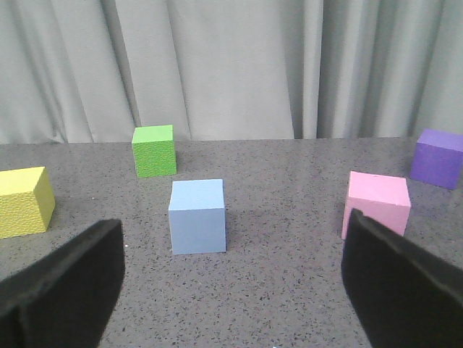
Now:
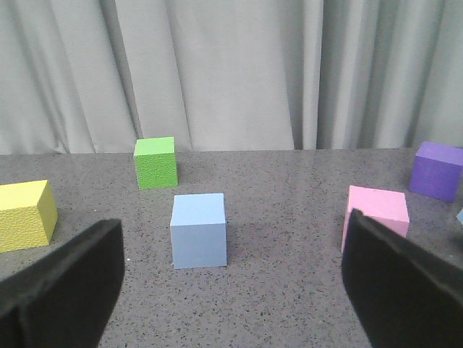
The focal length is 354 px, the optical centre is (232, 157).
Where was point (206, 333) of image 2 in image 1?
[205, 318]
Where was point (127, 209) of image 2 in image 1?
[125, 197]
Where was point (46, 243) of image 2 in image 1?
[43, 230]
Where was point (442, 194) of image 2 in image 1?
[443, 181]
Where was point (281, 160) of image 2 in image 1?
[281, 149]
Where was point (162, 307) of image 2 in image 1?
[160, 292]
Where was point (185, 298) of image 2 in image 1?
[184, 283]
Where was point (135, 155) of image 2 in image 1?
[133, 143]
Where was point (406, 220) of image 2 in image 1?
[408, 205]
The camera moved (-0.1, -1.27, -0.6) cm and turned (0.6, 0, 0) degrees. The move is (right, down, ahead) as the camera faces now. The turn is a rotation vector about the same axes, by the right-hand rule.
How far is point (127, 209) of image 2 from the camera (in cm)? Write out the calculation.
Match in image 1: (125, 197)
Lens distortion: small
With the camera's turn undone = (125, 197) rotated by (-0.6, 0, 0) degrees = (125, 201)
Shift in y = 201 - 209 = -8 px, too small to triangulate
Depth by eye ≈ 51.1 cm
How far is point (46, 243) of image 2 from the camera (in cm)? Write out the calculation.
Match in image 1: (43, 230)
Lens distortion: small
With the camera's turn undone = (43, 230) rotated by (-0.6, 0, 0) degrees = (43, 234)
Shift in y = 234 - 243 = -9 px, too small to triangulate
Depth by eye ≈ 44.6 cm
